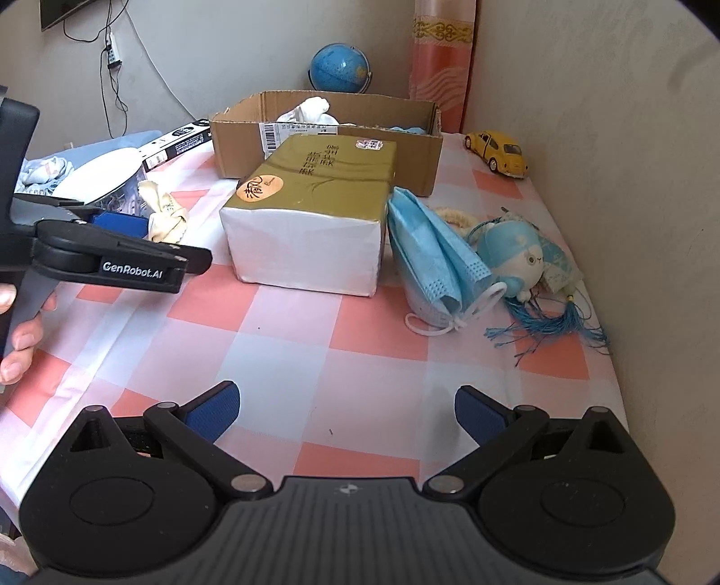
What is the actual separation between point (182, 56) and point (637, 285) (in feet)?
5.28

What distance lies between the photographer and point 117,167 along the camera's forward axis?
0.23 m

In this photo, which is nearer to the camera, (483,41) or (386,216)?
(386,216)

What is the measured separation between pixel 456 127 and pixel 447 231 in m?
0.80

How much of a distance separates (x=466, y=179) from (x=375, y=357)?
26.3 centimetres

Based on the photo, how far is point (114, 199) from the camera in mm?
229

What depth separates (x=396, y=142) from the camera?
0.850ft

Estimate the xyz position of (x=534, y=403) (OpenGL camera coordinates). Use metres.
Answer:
(0.103, -0.053, -0.162)

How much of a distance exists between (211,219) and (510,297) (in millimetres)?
254

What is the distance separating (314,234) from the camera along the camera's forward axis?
0.603 ft

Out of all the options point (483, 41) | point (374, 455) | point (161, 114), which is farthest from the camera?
point (161, 114)

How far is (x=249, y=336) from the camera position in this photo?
0.632ft

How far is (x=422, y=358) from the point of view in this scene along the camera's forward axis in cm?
18.4

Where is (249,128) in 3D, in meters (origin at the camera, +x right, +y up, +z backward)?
(-0.096, 0.172, -0.277)

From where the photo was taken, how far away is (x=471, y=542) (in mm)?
41

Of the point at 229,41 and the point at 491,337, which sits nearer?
the point at 491,337

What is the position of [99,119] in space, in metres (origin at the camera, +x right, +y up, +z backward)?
(-1.311, 0.992, -1.167)

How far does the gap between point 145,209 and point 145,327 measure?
14.4 centimetres

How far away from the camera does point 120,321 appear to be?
0.20 m

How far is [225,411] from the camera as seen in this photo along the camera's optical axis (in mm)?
115

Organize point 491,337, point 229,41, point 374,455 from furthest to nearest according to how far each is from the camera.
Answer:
point 229,41, point 491,337, point 374,455

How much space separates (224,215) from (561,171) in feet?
1.09

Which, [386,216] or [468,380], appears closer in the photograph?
[468,380]
